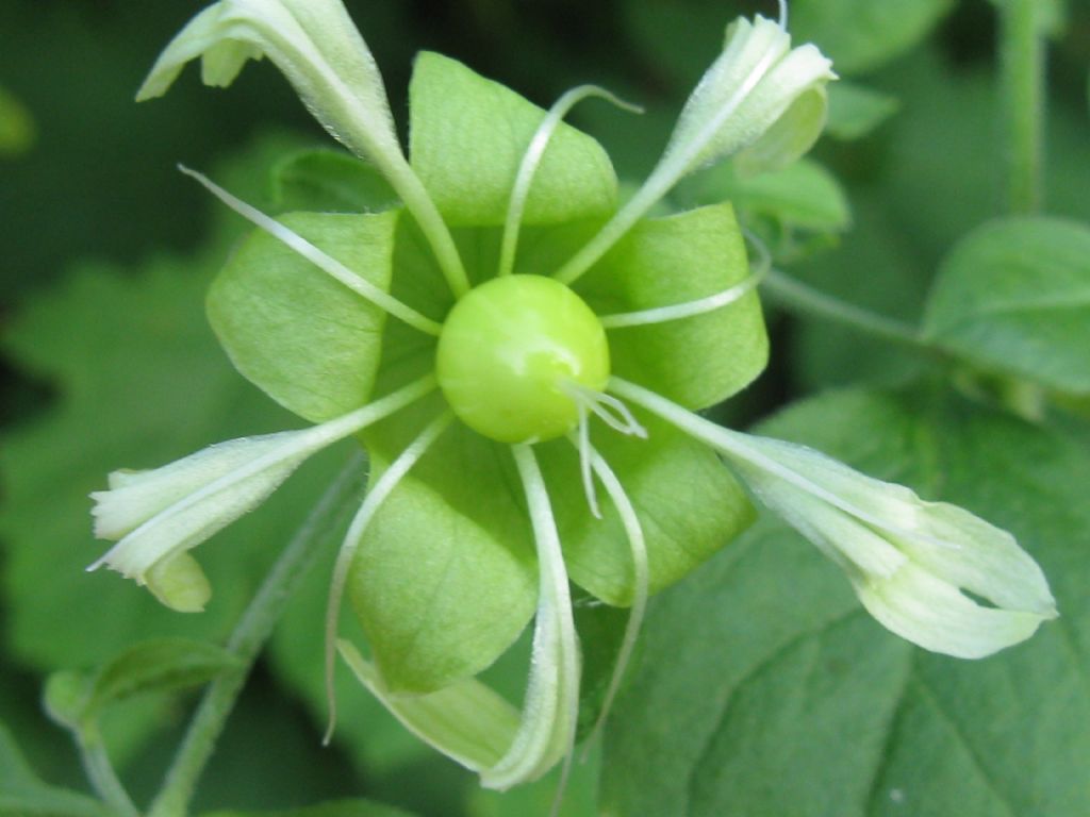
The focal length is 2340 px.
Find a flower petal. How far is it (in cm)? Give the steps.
Position in the image: (214, 488)
Edges: (93, 566), (433, 380)
Size in the image = √((433 − 93)² + (566 − 380)²) = 388 px
Physical size ≈ 1.7 cm
Depth = focal length × physical size ÷ size in the image = 2340 × 1.7 ÷ 388 = 10.3 cm
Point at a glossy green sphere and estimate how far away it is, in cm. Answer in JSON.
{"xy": [521, 359], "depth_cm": 10.4}
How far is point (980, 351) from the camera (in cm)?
13.2
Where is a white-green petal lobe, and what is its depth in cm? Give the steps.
Position in the image: (889, 542)
Edges: (614, 378), (1036, 630)
Size in the image = √((1036 − 614)² + (630 − 378)²) = 492 px
Physical size ≈ 2.2 cm
Depth = focal length × physical size ÷ size in the image = 2340 × 2.2 ÷ 492 = 10.5 cm
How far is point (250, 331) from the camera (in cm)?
10.1
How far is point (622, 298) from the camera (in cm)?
11.1
